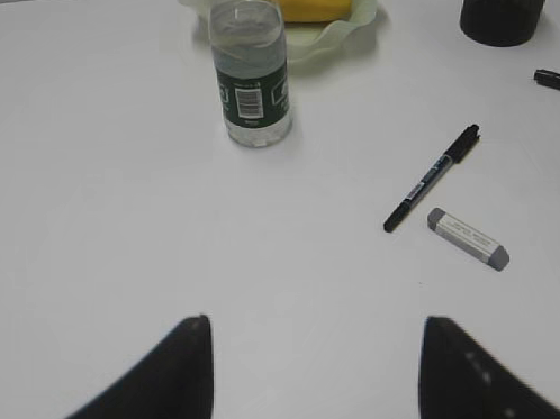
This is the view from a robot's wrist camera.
- the black pen at pixel (468, 138) ahead of fingertips along the tool axis: 37 cm
- L/R offset from the fingertips to the eraser: 11 cm to the right
- alignment offset from the gripper axis to the bottle at pixel (246, 23): 5 cm to the left and 5 cm up
- the black pen at pixel (468, 138) left or right of hand: right
- gripper advance to level with the eraser: 28 cm
